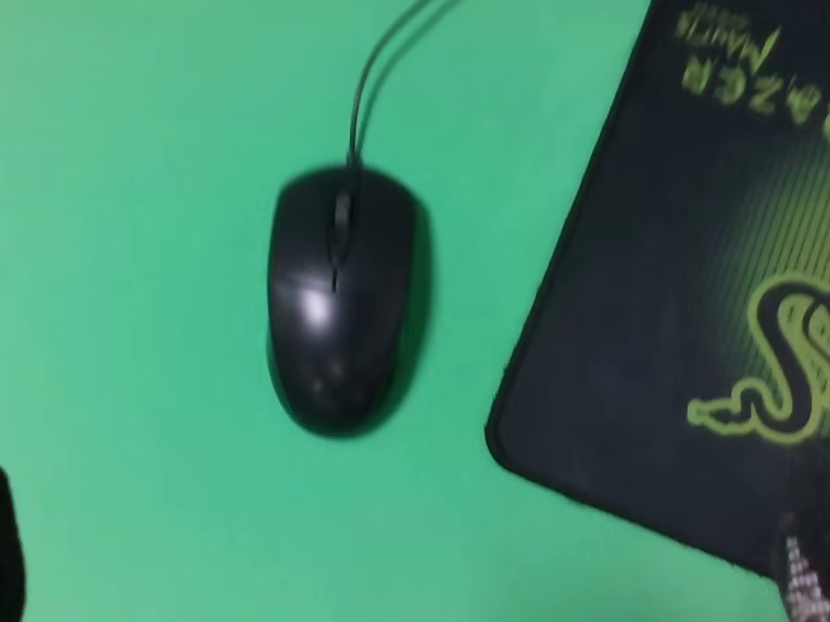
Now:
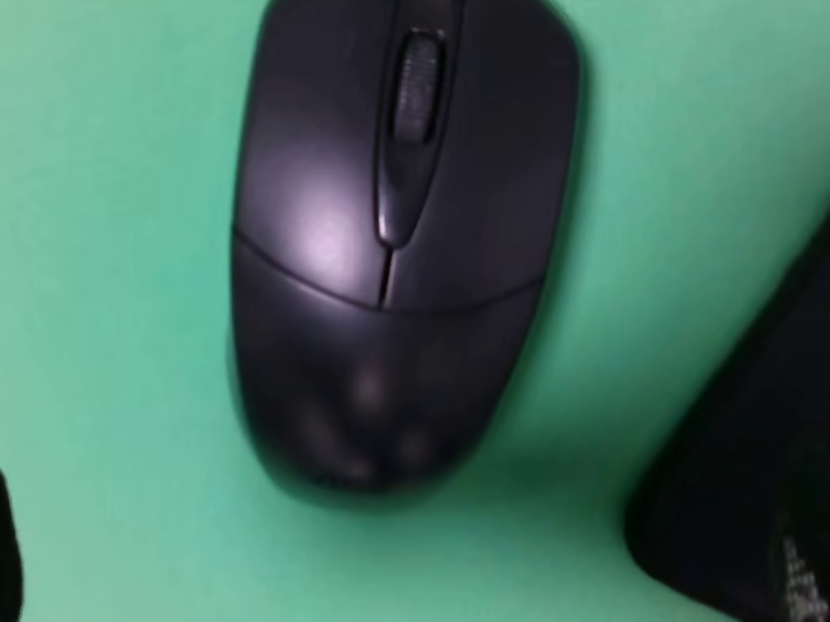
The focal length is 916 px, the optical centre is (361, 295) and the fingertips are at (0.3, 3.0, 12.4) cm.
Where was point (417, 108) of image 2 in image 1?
[343, 217]
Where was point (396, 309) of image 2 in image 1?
[341, 292]
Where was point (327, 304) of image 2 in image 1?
[310, 294]
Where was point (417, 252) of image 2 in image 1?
[348, 270]
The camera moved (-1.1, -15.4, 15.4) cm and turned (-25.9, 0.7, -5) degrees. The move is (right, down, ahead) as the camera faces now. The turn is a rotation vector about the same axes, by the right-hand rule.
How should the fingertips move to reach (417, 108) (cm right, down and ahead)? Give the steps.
Match in image 1: (343, 217)
Lens distortion: small
Without the rotation = (343, 217) rotated by (25.9, -0.7, 5) degrees = (356, -252)
Disparity in y = -252 - 108 = -360 px
Pixels from centre = -252 - 295 = -547 px
Depth = (focal length * move down - pixels from centre * move ahead) / disparity = (916 * (-15.4) - (-547) * 15.4) / (-360) = (-14106.4 - (-8423.8)) / (-360) = -5682.6 / (-360) = 15.8 cm
Right of the camera = (x - centre x) * depth / focal length = (417 - 361) * 15.8 / 916 = 1.0 cm
Down from the camera = (y - centre y) * depth / focal length = (108 - 295) * 15.8 / 916 = -3.2 cm
From the fingertips = (right, down, depth) - fingertips = (1.0, -3.2, 15.8) - (0.3, 3.0, 12.4) = (0.7, -6.2, 3.4) cm
Between the fingers? no
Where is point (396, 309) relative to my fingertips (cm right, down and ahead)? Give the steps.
Match in image 1: (341, 292)
Lens distortion: small
Without the rotation = (341, 292) rotated by (25.9, -0.7, 5) degrees = (347, -156)
Disparity in y = -156 - 309 = -465 px
Pixels from centre = -156 - 295 = -451 px
Depth = (focal length * move down - pixels from centre * move ahead) / disparity = (916 * (-15.4) - (-451) * 15.4) / (-465) = (-14106.4 - (-6945.4)) / (-465) = -7161 / (-465) = 15.4 cm
Right of the camera = (x - centre x) * depth / focal length = (396 - 361) * 15.4 / 916 = 0.6 cm
Down from the camera = (y - centre y) * depth / focal length = (309 - 295) * 15.4 / 916 = 0.2 cm
From the fingertips = (right, down, depth) - fingertips = (0.6, 0.2, 15.4) - (0.3, 3.0, 12.4) = (0.3, -2.8, 3.0) cm
Between the fingers? no
